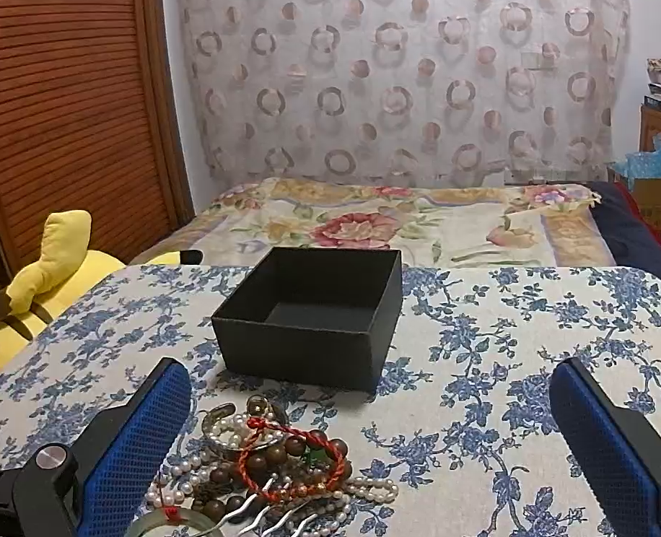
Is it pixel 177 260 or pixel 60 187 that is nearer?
pixel 177 260

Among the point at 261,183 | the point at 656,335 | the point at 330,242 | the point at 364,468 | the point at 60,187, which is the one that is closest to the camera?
the point at 364,468

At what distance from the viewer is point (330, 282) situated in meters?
0.429

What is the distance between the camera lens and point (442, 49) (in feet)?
6.237

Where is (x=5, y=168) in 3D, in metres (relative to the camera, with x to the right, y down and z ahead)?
(-0.746, -0.208, 0.794)

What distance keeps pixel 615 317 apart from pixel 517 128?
190.8cm

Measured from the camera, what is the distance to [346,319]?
16.26 inches

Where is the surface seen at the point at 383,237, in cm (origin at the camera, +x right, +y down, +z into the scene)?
(14.9, -8.6, 124.8)

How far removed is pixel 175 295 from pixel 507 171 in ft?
6.539

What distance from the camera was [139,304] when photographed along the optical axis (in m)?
0.488

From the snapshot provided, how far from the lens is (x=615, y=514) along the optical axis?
0.064 metres

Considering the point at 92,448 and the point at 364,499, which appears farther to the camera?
the point at 364,499

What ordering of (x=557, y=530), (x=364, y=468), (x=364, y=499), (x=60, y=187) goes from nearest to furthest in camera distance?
(x=557, y=530)
(x=364, y=499)
(x=364, y=468)
(x=60, y=187)

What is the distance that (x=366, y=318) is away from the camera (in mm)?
411

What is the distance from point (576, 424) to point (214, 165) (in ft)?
8.349

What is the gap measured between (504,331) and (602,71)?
80.28 inches

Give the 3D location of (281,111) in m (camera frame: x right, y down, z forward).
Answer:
(-0.264, -0.813, 2.216)

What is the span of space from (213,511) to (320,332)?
0.142 metres

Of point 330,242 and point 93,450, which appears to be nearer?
point 93,450

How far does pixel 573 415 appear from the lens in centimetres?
8.8

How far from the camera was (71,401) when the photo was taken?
0.342m

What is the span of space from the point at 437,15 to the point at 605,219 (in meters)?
1.309

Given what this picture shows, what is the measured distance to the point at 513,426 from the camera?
272mm
